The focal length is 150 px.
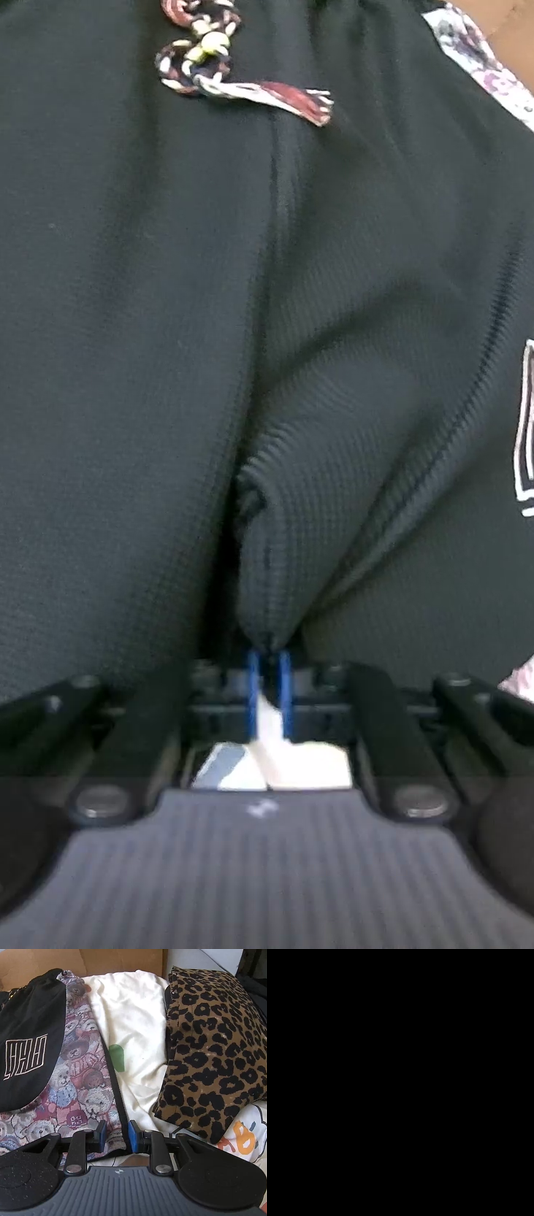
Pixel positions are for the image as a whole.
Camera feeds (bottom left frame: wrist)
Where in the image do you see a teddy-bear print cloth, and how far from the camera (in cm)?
(80,1076), 17.9 cm

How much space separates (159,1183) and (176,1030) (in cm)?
18.2

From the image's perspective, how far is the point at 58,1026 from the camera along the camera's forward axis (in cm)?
24.1

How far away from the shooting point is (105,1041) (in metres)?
0.229

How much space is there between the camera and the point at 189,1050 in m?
0.191

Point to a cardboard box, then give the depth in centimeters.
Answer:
(80, 961), 33.4 centimeters

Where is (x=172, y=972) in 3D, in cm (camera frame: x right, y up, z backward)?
(7.6, 20.0, -21.7)

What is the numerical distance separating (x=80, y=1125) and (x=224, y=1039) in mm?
203

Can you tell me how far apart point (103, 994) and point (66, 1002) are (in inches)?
3.42

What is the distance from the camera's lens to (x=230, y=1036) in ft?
0.546

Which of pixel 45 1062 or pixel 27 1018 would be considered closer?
pixel 45 1062

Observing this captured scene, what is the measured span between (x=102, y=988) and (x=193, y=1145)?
36.9 centimetres

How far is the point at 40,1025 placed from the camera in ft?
0.783

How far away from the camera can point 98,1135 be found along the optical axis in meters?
0.091

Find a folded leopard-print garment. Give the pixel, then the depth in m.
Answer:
(220,1047), 0.172 m

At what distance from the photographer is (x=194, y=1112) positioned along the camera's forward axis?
0.166 m

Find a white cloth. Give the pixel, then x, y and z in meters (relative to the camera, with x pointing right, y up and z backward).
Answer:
[131,1020], at (-0.001, 0.110, -0.257)

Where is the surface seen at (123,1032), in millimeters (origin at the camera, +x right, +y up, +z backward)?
(-16, 83, -245)

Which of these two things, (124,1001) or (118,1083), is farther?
(124,1001)

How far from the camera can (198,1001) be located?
0.604 feet

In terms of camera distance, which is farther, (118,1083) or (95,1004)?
(95,1004)

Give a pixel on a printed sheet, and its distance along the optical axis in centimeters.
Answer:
(245, 1138), 15.4 centimeters
